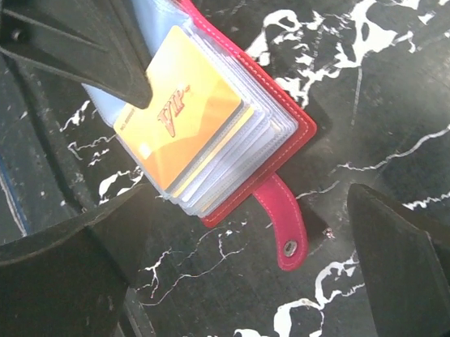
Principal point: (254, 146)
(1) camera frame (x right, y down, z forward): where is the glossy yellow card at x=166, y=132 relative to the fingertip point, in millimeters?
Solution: (-48, -27, 51)
